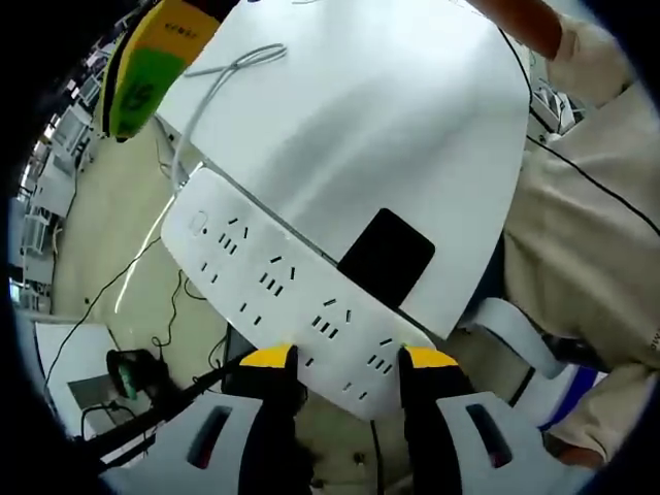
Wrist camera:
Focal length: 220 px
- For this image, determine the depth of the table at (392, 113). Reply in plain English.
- Maybe 172mm.
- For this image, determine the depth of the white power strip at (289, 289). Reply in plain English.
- Maybe 125mm.
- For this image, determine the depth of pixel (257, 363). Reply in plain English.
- Maybe 77mm.
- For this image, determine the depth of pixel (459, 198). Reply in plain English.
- Maybe 157mm.
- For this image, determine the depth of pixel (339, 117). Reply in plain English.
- Maybe 168mm.
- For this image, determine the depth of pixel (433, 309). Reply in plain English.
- Maybe 139mm.
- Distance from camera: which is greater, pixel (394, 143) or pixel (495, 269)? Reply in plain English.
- Pixel (495, 269) is further.
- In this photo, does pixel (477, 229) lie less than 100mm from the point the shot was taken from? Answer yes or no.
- no
